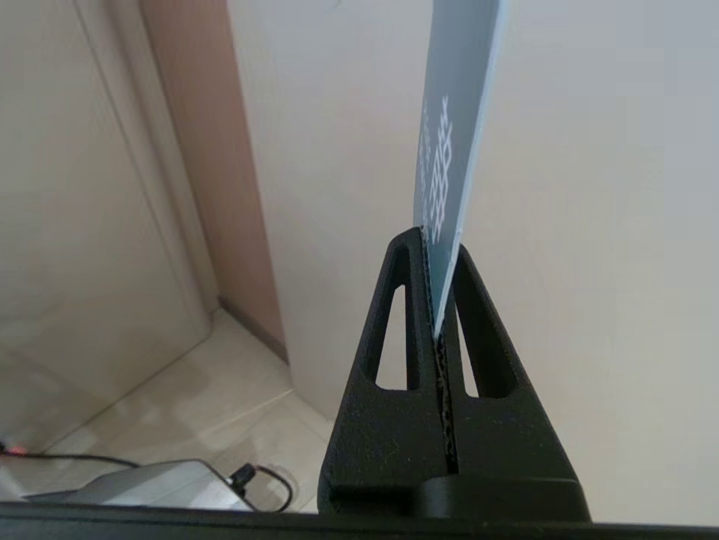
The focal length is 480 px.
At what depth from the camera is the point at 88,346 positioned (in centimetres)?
93.2

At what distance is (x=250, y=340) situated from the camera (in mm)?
1157

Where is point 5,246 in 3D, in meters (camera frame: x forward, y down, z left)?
(0.747, -0.036, 0.537)

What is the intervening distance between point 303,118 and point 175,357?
77.0cm

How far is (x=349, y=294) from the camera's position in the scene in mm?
700

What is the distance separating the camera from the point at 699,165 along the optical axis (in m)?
0.30

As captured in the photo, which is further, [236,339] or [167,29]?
[236,339]

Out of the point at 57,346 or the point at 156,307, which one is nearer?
the point at 57,346

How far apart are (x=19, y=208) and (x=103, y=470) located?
520 mm

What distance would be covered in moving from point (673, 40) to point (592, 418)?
0.37 m

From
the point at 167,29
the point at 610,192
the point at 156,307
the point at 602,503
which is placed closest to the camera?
the point at 610,192

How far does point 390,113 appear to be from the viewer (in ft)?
1.51

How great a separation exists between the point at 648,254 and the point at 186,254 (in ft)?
2.98

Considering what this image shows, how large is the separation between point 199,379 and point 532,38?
0.97m

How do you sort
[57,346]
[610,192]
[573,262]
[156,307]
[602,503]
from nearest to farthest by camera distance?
[610,192], [573,262], [602,503], [57,346], [156,307]

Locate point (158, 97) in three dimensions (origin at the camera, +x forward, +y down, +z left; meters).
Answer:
(0.880, -0.310, 0.362)

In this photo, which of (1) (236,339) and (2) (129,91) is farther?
(1) (236,339)

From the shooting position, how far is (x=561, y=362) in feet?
1.60

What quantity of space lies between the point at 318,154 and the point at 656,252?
0.37 metres

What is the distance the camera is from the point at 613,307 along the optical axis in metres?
0.41

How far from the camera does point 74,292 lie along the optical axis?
86.8 cm

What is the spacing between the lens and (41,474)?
93.0 centimetres

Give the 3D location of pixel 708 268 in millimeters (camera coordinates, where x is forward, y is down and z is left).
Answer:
(335, -1, -252)
